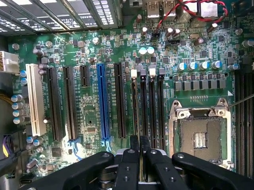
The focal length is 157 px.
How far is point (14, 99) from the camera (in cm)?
19.0
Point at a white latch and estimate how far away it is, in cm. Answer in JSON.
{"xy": [133, 72], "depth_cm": 17.6}
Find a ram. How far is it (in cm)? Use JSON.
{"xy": [135, 105], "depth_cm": 19.2}
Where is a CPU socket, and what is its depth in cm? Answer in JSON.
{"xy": [200, 136], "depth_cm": 19.3}
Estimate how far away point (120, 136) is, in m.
0.191
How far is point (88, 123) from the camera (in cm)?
19.8
